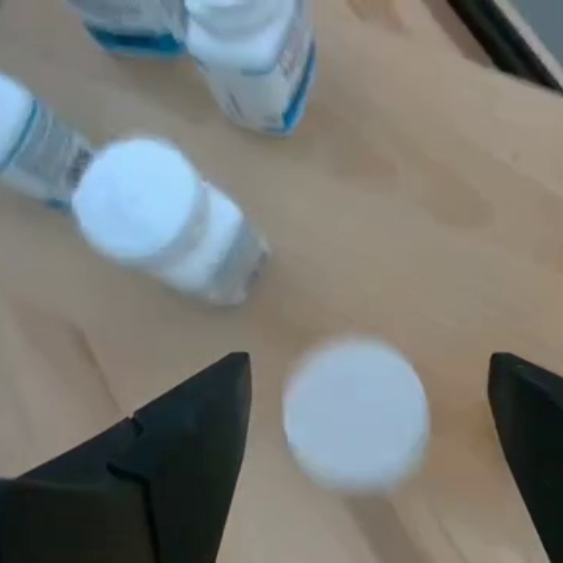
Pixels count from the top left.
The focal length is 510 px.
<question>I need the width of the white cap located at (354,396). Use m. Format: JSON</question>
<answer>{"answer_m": 0.043}</answer>
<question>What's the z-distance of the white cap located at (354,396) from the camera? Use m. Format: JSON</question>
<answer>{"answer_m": 0.155}</answer>
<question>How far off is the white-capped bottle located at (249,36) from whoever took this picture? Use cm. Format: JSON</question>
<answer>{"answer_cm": 18.1}</answer>
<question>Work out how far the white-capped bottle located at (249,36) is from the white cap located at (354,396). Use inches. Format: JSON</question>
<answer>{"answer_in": 5.1}</answer>
